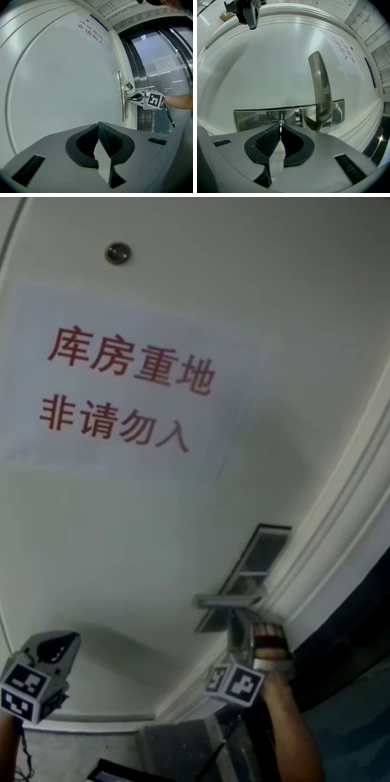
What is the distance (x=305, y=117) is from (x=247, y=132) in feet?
0.371

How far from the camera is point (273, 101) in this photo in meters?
0.130

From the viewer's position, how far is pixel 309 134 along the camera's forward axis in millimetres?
66

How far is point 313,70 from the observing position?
8.7 cm

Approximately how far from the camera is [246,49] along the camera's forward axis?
0.418ft

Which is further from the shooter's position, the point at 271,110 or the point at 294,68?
the point at 294,68

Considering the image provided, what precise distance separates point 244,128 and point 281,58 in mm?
220

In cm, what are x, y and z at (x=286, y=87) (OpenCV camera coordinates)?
(-1.7, -2.2, 13.9)

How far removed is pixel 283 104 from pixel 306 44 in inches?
8.74

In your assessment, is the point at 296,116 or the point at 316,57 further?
the point at 296,116

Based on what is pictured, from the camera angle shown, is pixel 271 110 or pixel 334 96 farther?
pixel 334 96

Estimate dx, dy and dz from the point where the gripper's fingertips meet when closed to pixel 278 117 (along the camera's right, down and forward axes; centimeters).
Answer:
(-0.7, -0.5, 1.5)

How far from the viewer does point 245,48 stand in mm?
127

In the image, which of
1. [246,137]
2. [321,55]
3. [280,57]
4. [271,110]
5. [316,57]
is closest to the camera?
[246,137]

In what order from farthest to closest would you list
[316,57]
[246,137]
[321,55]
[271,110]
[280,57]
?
1. [321,55]
2. [280,57]
3. [271,110]
4. [316,57]
5. [246,137]

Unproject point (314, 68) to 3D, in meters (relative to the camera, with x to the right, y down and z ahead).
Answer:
(0.034, -0.043, 0.085)

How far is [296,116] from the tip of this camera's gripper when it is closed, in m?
0.040

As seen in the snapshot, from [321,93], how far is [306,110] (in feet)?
0.214

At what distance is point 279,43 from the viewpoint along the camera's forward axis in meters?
0.149

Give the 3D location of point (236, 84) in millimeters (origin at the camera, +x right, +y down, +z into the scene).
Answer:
(-164, -35, 115)

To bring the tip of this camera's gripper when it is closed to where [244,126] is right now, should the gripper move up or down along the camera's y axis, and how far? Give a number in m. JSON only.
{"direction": "down", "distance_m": 0.027}

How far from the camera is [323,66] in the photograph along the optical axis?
75mm

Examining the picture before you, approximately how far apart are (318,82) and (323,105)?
1.29 inches

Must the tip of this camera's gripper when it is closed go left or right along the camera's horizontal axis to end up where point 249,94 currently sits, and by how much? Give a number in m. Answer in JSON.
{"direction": "left", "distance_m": 0.087}

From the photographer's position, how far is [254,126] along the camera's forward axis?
10.7 centimetres

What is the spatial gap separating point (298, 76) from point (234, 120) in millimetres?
221

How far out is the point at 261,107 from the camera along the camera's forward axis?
0.122m
